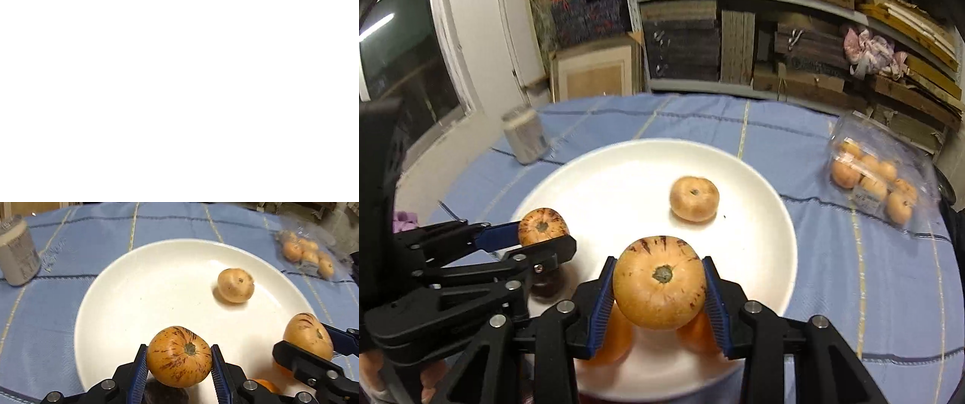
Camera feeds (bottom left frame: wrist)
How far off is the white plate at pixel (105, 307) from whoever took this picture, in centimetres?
17.3
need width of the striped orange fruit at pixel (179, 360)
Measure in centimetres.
3.9
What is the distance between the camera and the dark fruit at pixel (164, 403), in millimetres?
115
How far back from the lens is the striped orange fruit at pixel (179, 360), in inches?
3.9
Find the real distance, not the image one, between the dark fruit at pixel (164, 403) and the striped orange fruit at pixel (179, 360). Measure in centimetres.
4.3
